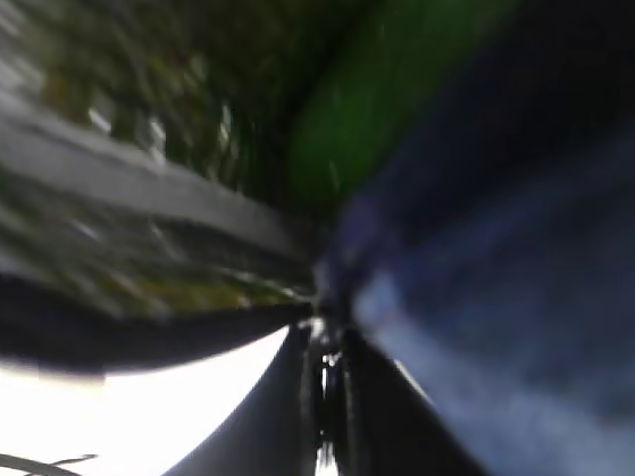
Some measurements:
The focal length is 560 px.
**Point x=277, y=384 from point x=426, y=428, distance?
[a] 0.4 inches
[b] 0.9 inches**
[b]

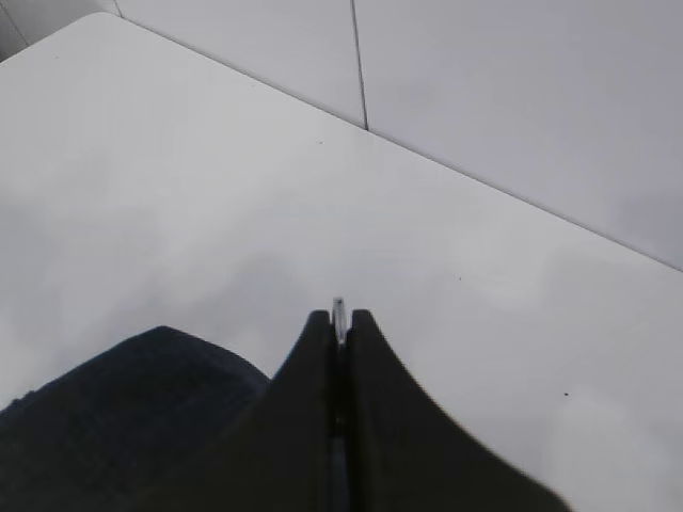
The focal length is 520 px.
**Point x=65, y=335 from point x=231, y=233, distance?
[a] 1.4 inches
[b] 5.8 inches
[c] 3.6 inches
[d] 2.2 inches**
[b]

